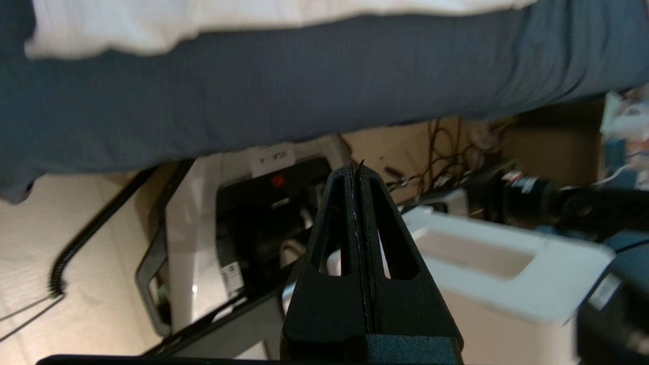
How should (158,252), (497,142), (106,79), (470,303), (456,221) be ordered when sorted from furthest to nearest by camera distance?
(497,142) > (158,252) > (456,221) > (470,303) > (106,79)

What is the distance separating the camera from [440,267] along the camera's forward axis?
34.7cm

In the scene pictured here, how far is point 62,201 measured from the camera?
67.7 centimetres

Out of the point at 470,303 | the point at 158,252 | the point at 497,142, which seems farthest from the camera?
the point at 497,142

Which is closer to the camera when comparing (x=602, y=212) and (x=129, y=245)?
(x=602, y=212)

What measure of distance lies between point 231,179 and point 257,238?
170mm

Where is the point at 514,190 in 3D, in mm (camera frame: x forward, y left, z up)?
(604, -348, -5)

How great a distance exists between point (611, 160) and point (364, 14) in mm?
1307

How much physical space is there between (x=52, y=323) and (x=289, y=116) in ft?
2.472

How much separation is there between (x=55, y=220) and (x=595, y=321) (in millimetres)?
876

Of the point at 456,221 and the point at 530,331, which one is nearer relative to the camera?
the point at 530,331

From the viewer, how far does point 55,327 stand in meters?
0.708

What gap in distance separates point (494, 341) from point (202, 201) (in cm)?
50.1

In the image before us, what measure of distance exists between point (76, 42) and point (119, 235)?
665 millimetres

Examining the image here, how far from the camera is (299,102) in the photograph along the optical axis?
33.7 cm

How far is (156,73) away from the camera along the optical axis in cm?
23.7

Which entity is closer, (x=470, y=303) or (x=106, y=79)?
(x=106, y=79)

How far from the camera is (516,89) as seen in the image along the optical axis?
613 mm

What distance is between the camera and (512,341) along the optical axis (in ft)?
0.882

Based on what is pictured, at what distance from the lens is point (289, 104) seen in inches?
13.00

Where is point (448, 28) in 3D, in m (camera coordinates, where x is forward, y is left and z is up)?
(0.434, -0.164, 0.211)

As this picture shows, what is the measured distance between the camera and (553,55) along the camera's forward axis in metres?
0.628

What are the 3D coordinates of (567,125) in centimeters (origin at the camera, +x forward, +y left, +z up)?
(126.0, -93.2, 24.1)
